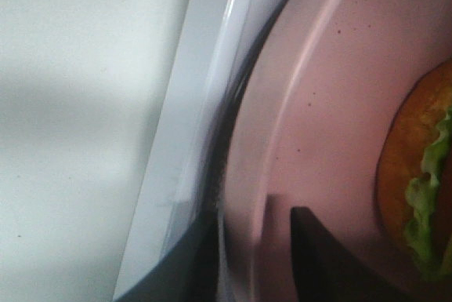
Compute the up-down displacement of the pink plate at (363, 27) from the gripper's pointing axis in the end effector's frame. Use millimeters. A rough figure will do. Up 56 millimetres
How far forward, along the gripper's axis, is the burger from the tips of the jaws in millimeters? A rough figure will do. Roughly 46 millimetres
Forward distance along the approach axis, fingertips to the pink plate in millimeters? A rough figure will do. Roughly 59 millimetres
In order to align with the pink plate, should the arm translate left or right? Right
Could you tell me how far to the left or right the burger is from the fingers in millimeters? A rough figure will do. Right 80 millimetres
